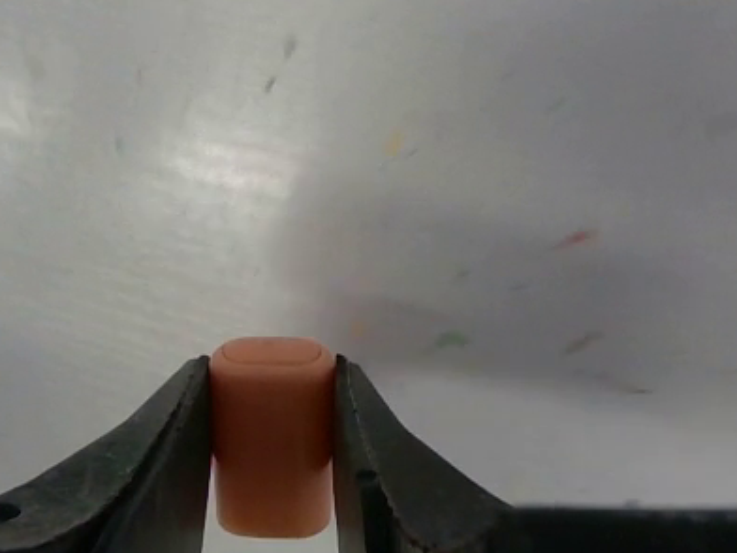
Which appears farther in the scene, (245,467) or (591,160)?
(591,160)

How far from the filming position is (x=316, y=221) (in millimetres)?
175

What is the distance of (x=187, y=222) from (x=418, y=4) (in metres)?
0.073

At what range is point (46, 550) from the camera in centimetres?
4.9

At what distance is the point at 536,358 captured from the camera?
186 millimetres

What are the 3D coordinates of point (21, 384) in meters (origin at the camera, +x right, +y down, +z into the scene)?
(-0.098, 0.030, 0.199)

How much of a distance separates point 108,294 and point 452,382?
0.299 feet

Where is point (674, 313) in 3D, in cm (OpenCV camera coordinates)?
(7.1, 0.9, 17.9)

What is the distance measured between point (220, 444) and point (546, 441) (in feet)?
0.307

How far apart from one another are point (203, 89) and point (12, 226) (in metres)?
0.063

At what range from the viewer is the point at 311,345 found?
146 mm

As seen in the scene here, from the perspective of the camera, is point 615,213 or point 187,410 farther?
point 615,213

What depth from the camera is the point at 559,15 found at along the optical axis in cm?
15.5

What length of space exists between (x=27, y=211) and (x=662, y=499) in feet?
0.591

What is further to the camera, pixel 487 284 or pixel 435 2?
pixel 487 284

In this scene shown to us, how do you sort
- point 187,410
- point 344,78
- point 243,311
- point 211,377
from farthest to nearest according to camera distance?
point 243,311
point 344,78
point 211,377
point 187,410

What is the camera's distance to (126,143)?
0.171 meters

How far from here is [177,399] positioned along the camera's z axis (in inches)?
4.62

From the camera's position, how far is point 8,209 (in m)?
0.179

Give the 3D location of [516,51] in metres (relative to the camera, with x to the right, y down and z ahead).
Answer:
(0.030, -0.047, 0.158)

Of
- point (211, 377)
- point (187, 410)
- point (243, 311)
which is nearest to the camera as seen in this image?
point (187, 410)

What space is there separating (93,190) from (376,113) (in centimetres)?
7.1

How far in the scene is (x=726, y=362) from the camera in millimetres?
183
